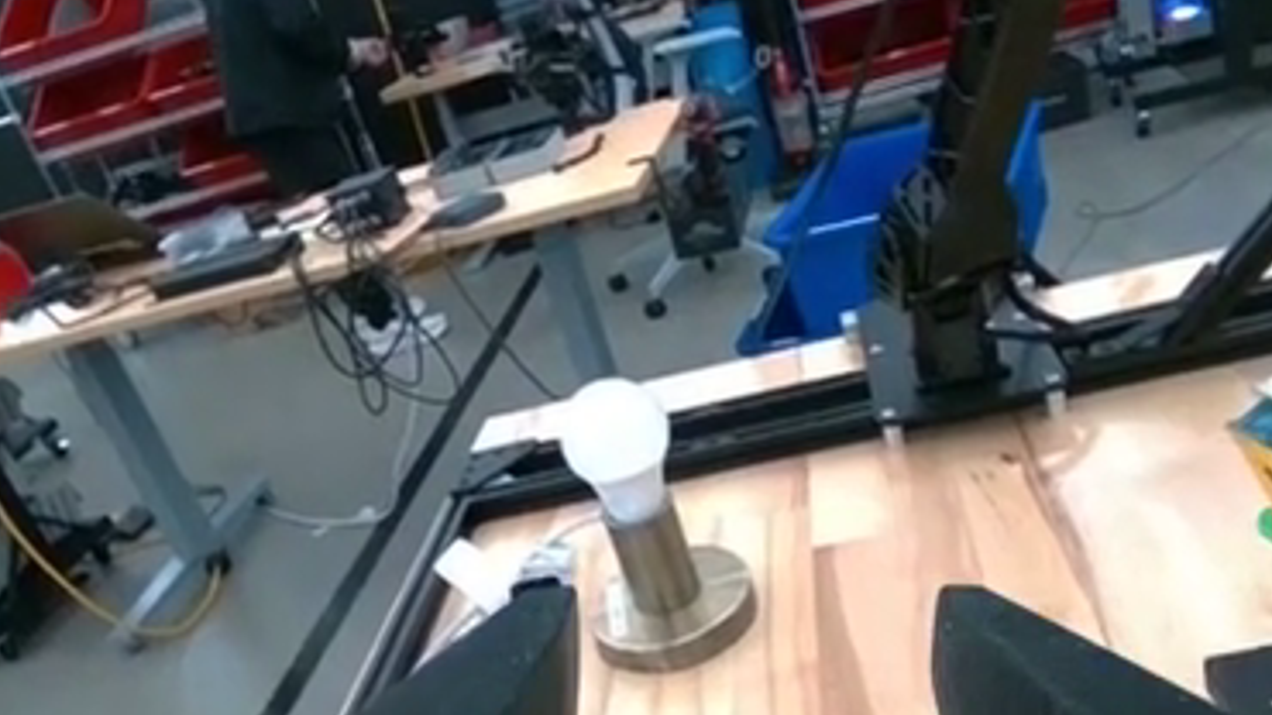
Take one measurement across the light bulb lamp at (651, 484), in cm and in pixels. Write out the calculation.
Actual size ≈ 16.0 cm
Opposite edges: (634, 382), (683, 670)
Apparent size = √((683 - 634)² + (670 - 382)²) = 292 px
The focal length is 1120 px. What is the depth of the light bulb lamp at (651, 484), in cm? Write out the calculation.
Depth = focal length · actual size / apparent size = 1120 · 16.0 / 292 = 61.4 cm
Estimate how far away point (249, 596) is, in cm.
273.8
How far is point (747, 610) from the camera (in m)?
0.630
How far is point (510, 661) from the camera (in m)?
0.087
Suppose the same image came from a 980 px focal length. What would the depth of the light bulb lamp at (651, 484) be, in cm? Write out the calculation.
Depth = focal length · actual size / apparent size = 980 · 16.0 / 292 = 53.7 cm
